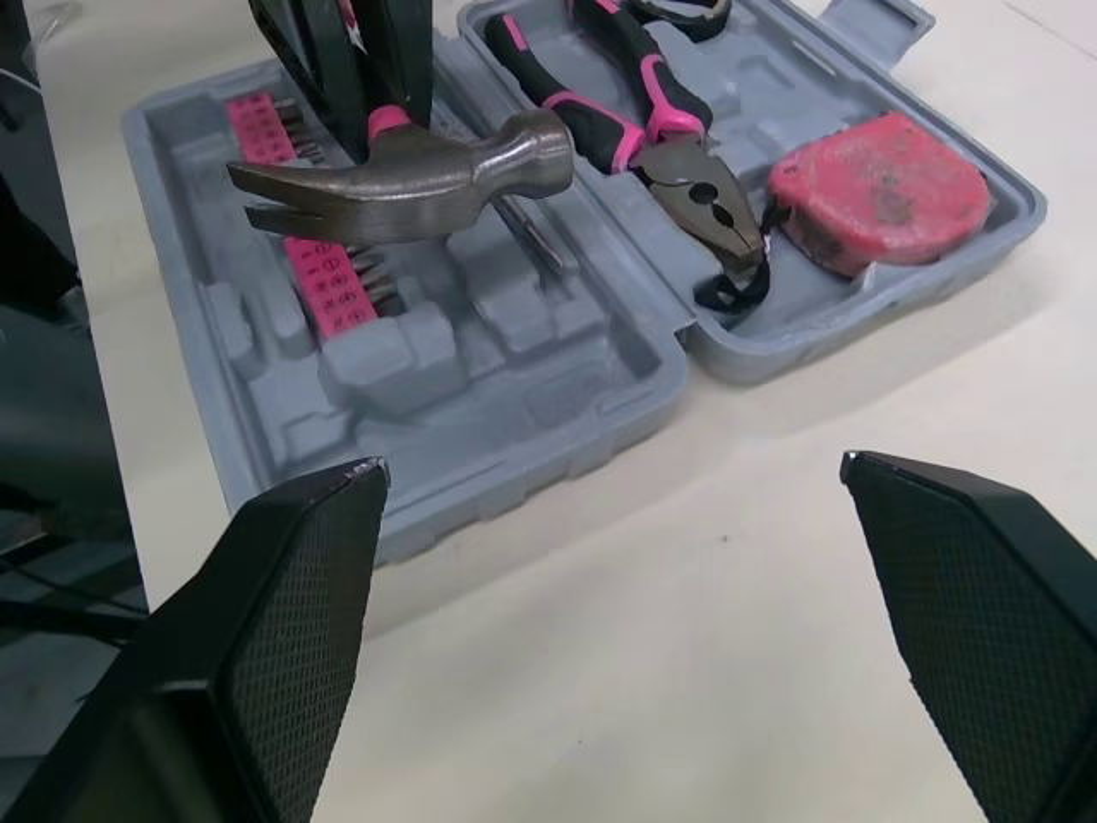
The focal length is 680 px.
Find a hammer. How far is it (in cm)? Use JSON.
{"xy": [424, 184], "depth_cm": 14.8}
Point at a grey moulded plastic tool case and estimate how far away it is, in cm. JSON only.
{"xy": [527, 364], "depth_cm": 18.9}
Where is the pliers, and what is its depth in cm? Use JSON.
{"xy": [691, 180], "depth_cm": 22.0}
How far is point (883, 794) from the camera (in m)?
0.139
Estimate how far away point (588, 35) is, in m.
0.275
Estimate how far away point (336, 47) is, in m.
0.157
